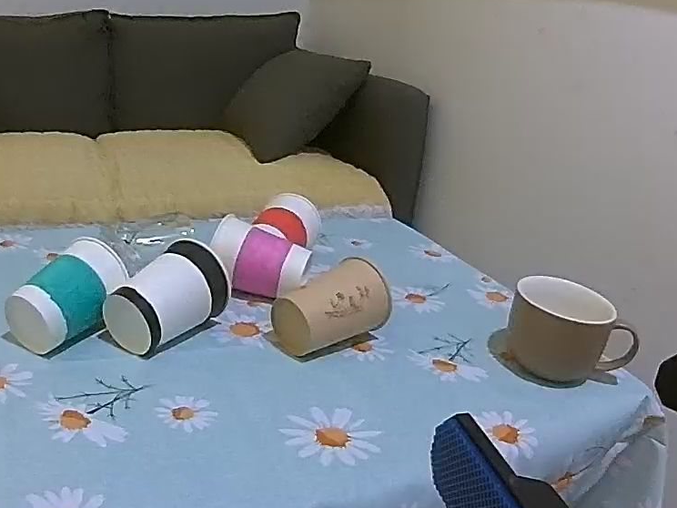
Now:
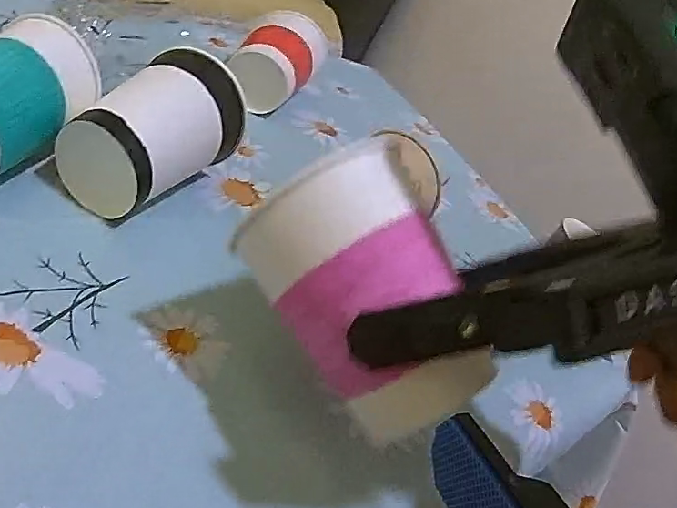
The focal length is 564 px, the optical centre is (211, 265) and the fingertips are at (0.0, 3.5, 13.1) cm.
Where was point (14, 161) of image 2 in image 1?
[79, 328]
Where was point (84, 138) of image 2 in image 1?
[118, 308]
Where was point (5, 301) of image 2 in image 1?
[73, 400]
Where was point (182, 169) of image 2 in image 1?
[188, 319]
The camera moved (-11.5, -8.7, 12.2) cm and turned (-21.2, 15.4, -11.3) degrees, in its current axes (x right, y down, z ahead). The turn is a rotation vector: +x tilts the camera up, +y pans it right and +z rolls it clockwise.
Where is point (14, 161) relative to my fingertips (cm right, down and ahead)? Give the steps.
In image 1: (79, 328)
Lens distortion: small
With the camera's turn undone = (79, 328) rotated by (21.2, -15.4, 11.3) degrees = (-95, 62)
Parallax in x = -95 - 14 = -109 px
Pixels from centre = -95 - 211 = -306 px
Depth = (focal length * move right - pixels from centre * move ahead) / parallax = (564 * (-11.5) - (-306) * 12.2) / (-109) = (-6486 - (-3733.2)) / (-109) = -2752.8 / (-109) = 25.3 cm
Right of the camera ≈ -9.4 cm
Down from the camera ≈ -4.9 cm
From the fingertips = (right, down, depth) - fingertips = (-9.4, -4.9, 25.3) - (0.0, 3.5, 13.1) = (-9.4, -8.4, 12.2) cm
Between the fingers? no
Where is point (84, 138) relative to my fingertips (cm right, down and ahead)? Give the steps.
In image 1: (118, 308)
Lens distortion: small
With the camera's turn undone = (118, 308) rotated by (21.2, -15.4, 11.3) degrees = (-45, 49)
Parallax in x = -45 - 84 = -129 px
Pixels from centre = -45 - 211 = -256 px
Depth = (focal length * move right - pixels from centre * move ahead) / parallax = (564 * (-11.5) - (-256) * 12.2) / (-129) = (-6486 - (-3123.2)) / (-129) = -3362.8 / (-129) = 26.1 cm
Right of the camera ≈ -6.1 cm
Down from the camera ≈ -6.1 cm
From the fingertips = (right, down, depth) - fingertips = (-6.1, -6.1, 26.1) - (0.0, 3.5, 13.1) = (-6.1, -9.6, 13.0) cm
Between the fingers? no
